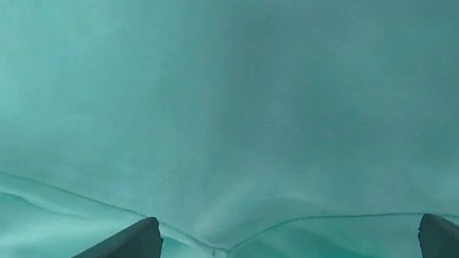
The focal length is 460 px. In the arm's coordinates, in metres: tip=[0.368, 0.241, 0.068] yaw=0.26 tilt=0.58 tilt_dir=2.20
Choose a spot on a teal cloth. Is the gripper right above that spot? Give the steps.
Teal cloth: pixel (285, 97)
Spot straight below the gripper: (324, 162)
Gap right in the picture ≈ -0.017 m
Gap up in the picture ≈ 0.030 m
Picture right, in the arm's axes = (cos(yaw), sin(yaw)) = (cos(0.26), sin(0.26)) = (0.966, 0.257)
Picture up, in the arm's axes = (-sin(yaw), cos(yaw)) = (-0.257, 0.966)
Move = gap right · picture right + gap up · picture up = -0.017 · (0.966, 0.257) + 0.030 · (-0.257, 0.966) = (-0.024, 0.025) m
Goal = tip + move = (0.368, 0.241) + (-0.024, 0.025) = (0.344, 0.266) m
Length of the move = √((-0.024)² + 0.025²) = 0.035 m
Lined up (within 0.02 m)? 0.035 ≥ 0.02, so no
